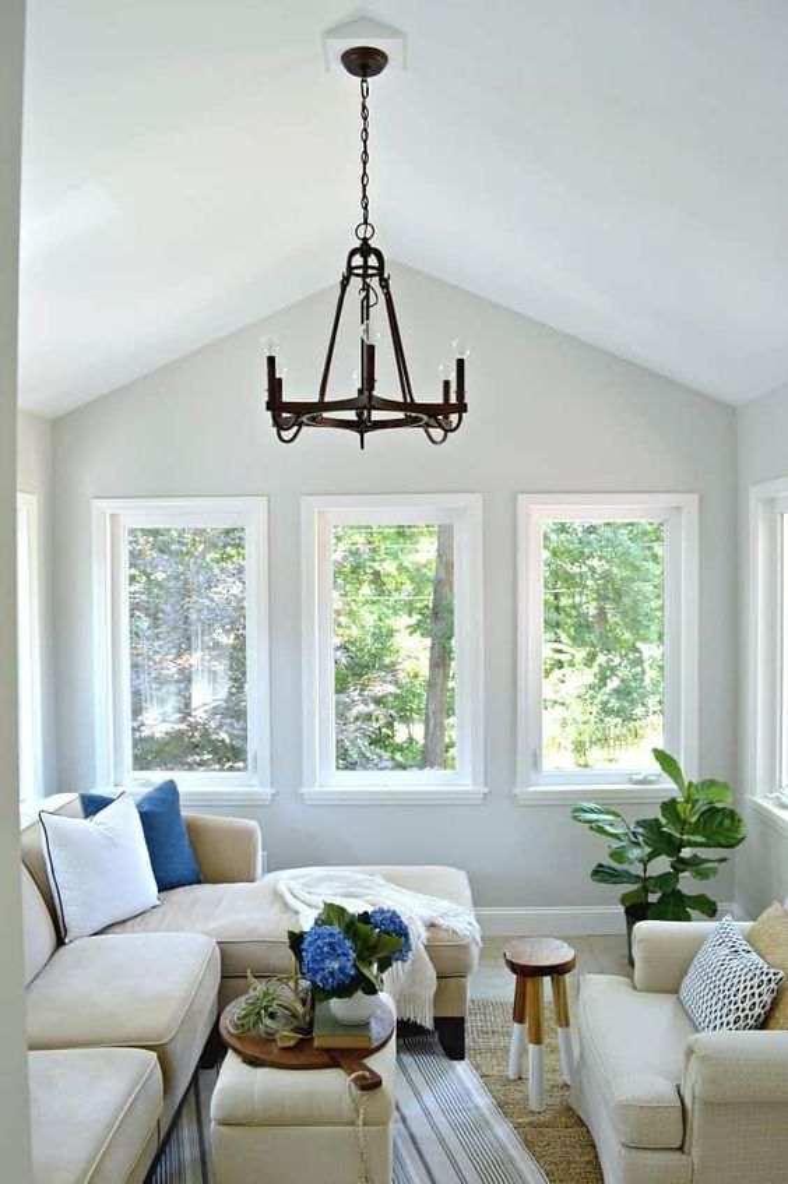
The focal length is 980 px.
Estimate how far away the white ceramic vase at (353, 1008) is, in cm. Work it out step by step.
Endpoints: (329, 1007), (375, 1007)
True span ≈ 12.6 cm
Span in pixels = 375 − 329 = 46 px
Distance = focal length × true span / span in pixels = 980 × 12.6 / 46 = 268.4 cm
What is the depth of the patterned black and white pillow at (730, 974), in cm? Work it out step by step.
Endpoints: (729, 917), (729, 1032)
True span ≈ 32.3 cm
Span in pixels = 1032 − 917 = 115 px
Distance = focal length × true span / span in pixels = 980 × 32.3 / 115 = 275.3 cm
